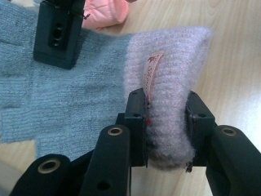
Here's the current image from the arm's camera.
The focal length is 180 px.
Compute the depth of the spot at pixel (234, 38) in camera coordinates. (in centimetres)
=> 21.8 cm
Compute the depth of the spot at pixel (253, 120) in camera coordinates. (in centimetres)
=> 17.4 cm
Compute the depth of the spot at pixel (3, 151) in camera coordinates. (in centimetres)
=> 27.1 cm
Compute the depth of the spot at pixel (165, 188) in camera coordinates. (in centimetres)
=> 17.8 cm
Compute the depth of the spot at pixel (15, 152) in camera coordinates. (in centimetres)
=> 26.3 cm
Compute the depth of the spot at pixel (18, 172) in camera coordinates. (in centimetres)
=> 24.2 cm
the depth at the spot at pixel (29, 159), in centimetres?
=> 25.0 cm
Work out how far the spot at pixel (18, 172) is from the spot at pixel (234, 38). (in centimetres)
=> 33.2 cm
